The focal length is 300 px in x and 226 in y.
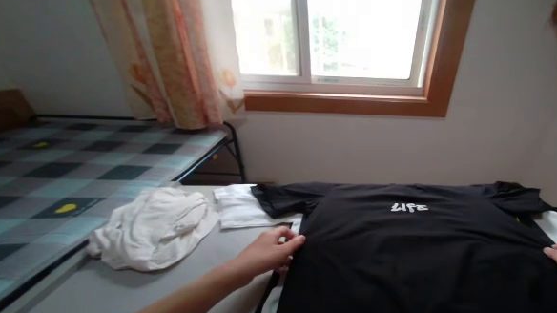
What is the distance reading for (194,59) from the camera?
1.218m

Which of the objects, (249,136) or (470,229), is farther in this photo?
(249,136)

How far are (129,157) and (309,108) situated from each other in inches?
27.41

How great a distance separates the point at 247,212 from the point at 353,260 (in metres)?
0.260

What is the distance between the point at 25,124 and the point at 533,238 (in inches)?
73.05

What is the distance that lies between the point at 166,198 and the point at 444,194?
560mm

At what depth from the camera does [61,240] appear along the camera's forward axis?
747 millimetres

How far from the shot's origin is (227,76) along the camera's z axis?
1.338 meters

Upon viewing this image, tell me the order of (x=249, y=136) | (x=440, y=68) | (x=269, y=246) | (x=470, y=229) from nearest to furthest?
(x=269, y=246)
(x=470, y=229)
(x=440, y=68)
(x=249, y=136)

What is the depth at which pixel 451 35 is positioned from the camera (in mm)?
1059

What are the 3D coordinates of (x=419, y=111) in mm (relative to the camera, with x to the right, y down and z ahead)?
(599, -262, 1211)

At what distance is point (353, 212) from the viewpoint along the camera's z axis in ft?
1.800

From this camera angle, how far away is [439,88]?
1.154 metres

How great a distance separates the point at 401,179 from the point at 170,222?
1.030 metres

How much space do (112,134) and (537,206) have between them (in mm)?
1469

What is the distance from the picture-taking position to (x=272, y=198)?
2.084 ft

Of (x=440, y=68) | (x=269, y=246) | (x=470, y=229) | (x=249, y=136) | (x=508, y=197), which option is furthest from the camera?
(x=249, y=136)

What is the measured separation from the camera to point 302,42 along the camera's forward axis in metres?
1.281

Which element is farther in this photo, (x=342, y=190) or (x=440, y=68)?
(x=440, y=68)

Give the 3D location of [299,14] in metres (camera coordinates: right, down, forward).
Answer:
(0.096, -0.708, 1.236)

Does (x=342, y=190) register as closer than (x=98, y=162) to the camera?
Yes

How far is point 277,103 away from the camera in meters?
1.385

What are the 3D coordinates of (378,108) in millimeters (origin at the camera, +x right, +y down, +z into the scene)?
(434, -282, 1277)
